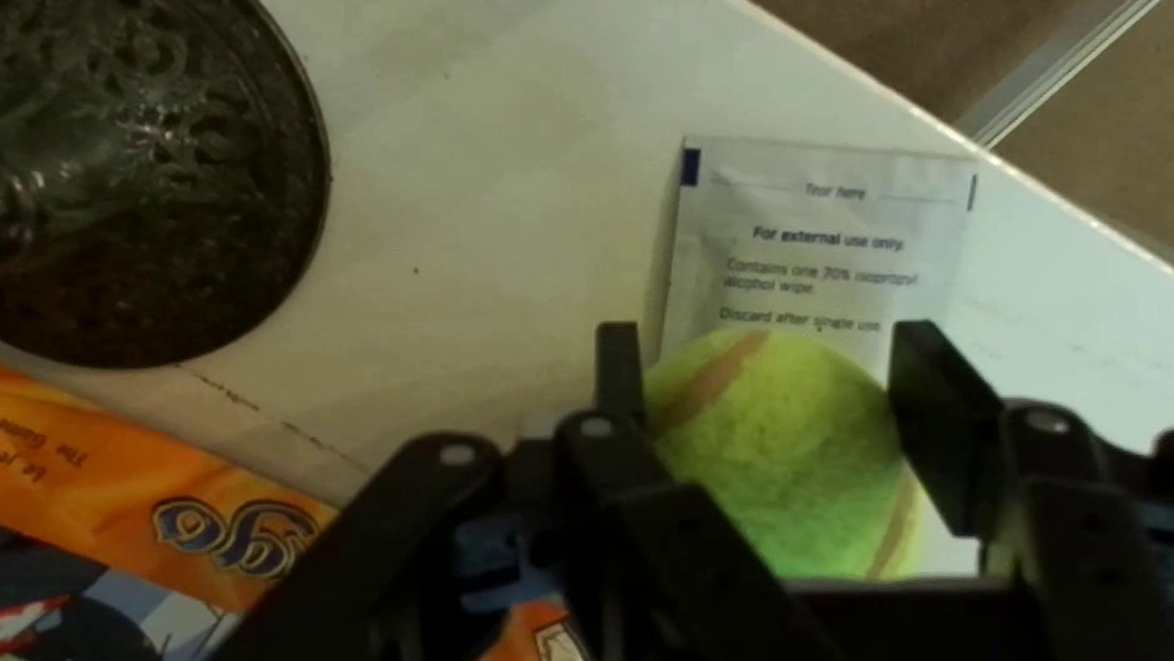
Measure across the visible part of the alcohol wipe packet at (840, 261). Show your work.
True size ≈ 6.5 cm
Edges: (664, 248), (956, 271)
Size in the image = √((956 − 664)² + (271 − 248)²) = 293 px
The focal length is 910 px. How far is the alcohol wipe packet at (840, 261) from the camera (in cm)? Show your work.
Depth = focal length × true size / size in the image = 910 × 6.5 / 293 = 20.2 cm
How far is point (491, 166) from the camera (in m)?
0.189
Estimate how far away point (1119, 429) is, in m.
0.220
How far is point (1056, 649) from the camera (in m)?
0.077
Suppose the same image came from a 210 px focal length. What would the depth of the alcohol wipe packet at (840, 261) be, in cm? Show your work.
Depth = focal length × true size / size in the image = 210 × 6.5 / 293 = 4.7 cm
